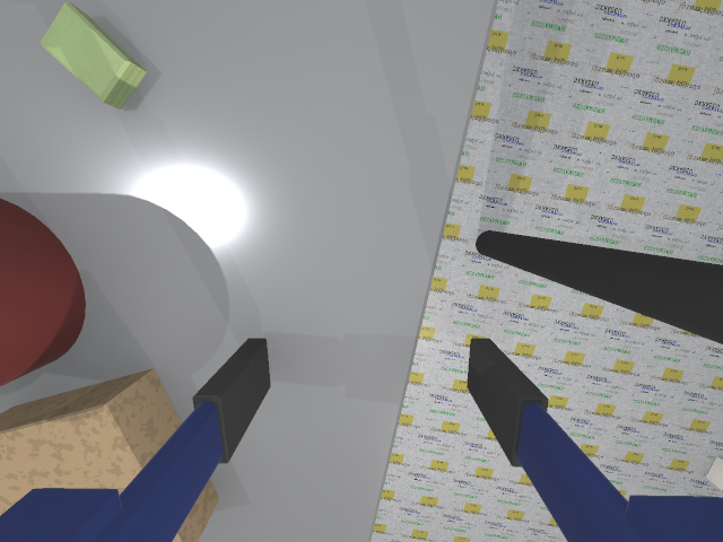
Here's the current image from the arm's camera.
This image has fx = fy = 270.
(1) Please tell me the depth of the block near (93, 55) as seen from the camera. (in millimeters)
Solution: 92
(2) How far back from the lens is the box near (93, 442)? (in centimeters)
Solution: 10.6
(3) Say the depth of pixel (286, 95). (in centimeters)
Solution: 10.2
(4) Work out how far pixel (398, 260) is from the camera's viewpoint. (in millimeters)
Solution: 114
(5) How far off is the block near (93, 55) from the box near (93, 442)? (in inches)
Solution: 5.5
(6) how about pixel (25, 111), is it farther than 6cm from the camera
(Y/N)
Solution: Y
